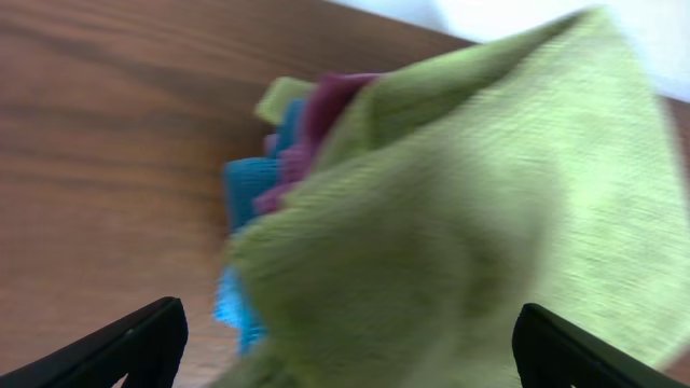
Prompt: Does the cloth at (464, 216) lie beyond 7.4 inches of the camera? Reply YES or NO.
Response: NO.

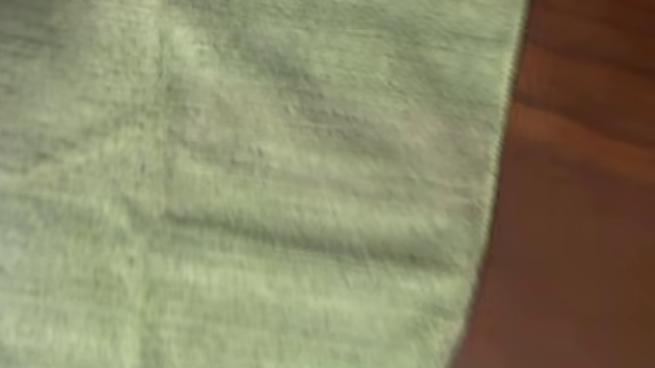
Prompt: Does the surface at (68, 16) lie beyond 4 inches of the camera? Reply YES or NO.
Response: YES.

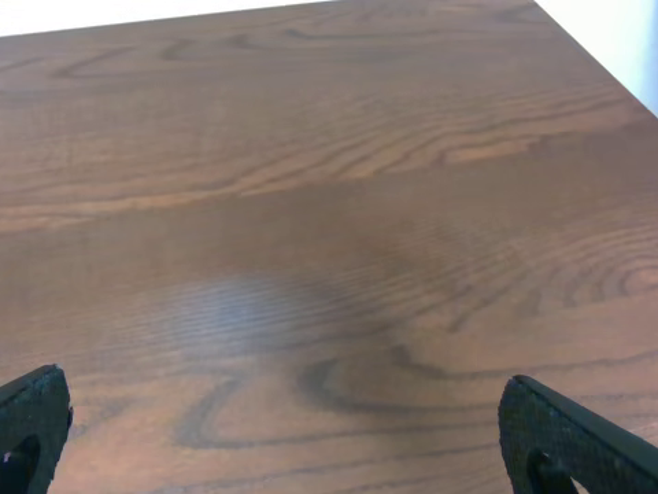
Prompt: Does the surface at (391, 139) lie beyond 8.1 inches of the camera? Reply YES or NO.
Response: YES.

